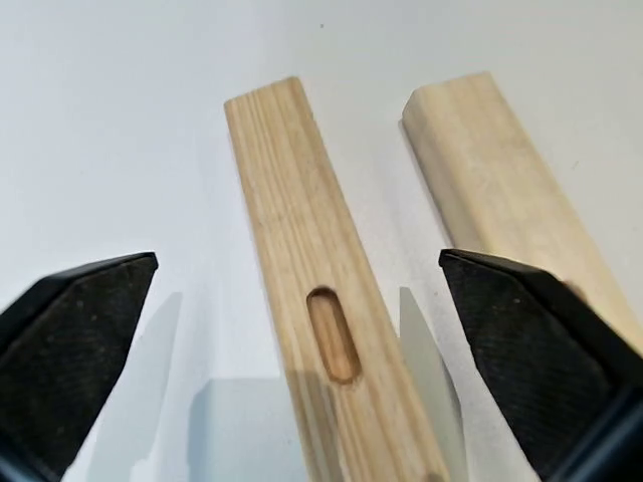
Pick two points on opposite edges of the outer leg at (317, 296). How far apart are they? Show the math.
Actual span: about 3.9 cm
Opposite edges: (272, 312), (374, 277)
Apparent span = sqrt((374 - 272)^2 + (312 - 277)^2) = 108 px
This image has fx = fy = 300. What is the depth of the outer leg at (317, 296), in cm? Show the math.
Distance from the camera = focal length * actual span / apparent span = 300 * 3.9 / 108 = 10.8 cm
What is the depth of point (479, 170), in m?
0.126
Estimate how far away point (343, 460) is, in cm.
8.9
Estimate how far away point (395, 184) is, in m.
0.148
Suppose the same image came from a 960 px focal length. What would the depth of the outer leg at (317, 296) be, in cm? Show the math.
Distance from the camera = focal length * actual span / apparent span = 960 * 3.9 / 108 = 34.7 cm
